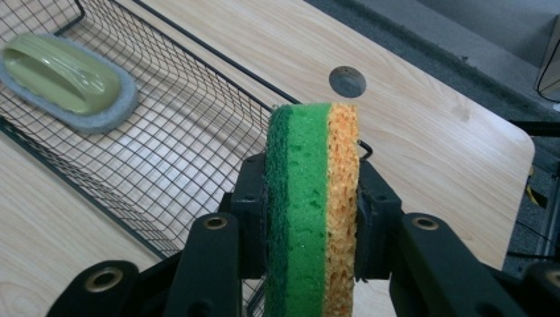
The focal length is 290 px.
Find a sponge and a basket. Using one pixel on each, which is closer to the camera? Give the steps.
Sponge: at (312, 155), depth ≈ 8.1 cm
Basket: at (152, 171), depth ≈ 29.4 cm
Depths: 8.1 < 29.4
Answer: sponge
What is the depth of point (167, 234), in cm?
27.3
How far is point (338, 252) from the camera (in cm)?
8.0
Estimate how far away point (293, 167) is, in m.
0.08
